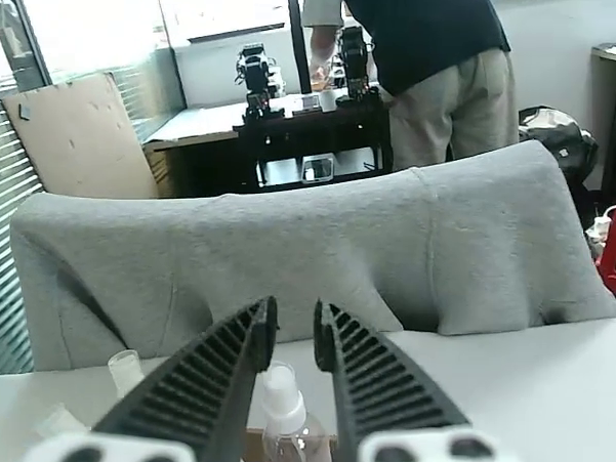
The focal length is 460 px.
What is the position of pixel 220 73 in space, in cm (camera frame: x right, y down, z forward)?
(-42.8, -77.7, 228.7)

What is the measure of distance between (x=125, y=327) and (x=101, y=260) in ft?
0.292

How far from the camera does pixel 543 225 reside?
0.399 metres

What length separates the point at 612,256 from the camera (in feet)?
4.746

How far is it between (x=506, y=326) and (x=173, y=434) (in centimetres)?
43.8

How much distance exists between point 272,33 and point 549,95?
1345mm

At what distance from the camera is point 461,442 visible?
0.249ft

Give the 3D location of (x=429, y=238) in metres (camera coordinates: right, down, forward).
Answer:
(0.106, 0.006, 0.401)

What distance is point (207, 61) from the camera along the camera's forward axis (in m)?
2.268

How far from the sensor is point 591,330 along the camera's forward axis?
0.445 meters

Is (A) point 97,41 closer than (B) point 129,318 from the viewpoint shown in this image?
No

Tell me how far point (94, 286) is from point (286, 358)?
0.201 m

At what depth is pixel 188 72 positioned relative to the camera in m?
2.289

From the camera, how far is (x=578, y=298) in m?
0.439

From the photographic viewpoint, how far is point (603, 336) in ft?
1.429

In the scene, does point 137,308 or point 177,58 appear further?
point 177,58

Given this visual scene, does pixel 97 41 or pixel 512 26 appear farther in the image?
pixel 512 26

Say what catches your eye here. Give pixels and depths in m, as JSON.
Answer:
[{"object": "grey cushion", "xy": [314, 254], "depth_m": 0.414}]
